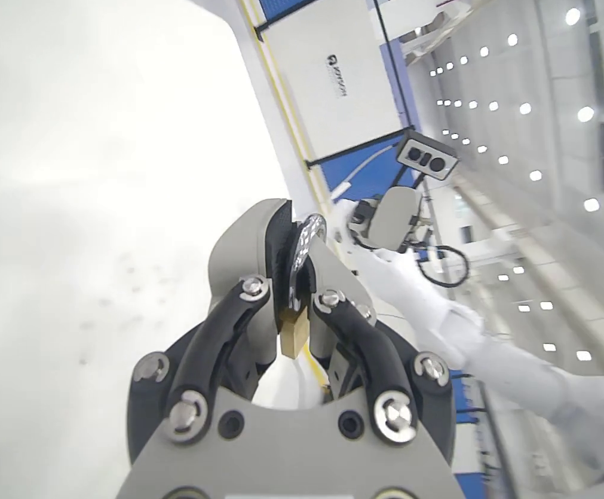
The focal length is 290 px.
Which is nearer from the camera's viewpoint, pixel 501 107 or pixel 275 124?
pixel 275 124

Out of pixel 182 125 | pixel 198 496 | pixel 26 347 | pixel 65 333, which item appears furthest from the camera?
pixel 182 125

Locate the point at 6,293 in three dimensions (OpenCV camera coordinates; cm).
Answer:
(-17.9, 2.7, 16.1)

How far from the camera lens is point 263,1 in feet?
7.841

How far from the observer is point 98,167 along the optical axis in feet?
0.752

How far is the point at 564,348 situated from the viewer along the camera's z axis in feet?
15.547

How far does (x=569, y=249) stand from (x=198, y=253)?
6.993 meters

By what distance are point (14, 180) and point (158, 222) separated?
0.122m

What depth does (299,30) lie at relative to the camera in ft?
8.079

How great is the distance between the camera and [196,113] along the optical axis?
37.2 centimetres

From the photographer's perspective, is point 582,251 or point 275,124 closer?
point 275,124

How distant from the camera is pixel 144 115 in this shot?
28.5cm

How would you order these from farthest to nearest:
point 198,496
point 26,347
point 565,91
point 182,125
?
point 565,91
point 182,125
point 26,347
point 198,496

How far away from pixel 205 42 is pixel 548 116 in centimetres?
685.1

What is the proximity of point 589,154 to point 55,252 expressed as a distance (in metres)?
6.627

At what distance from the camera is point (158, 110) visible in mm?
306

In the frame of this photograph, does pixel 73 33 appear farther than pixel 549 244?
No

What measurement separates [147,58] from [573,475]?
678.4 centimetres

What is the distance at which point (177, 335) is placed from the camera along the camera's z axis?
0.284 meters

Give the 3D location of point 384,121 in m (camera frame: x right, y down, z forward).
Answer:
(0.818, -1.261, 2.741)

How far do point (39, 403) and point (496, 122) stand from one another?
8185mm

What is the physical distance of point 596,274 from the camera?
469.6 cm

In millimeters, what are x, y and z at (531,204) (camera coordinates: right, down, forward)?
(4844, -938, 5864)
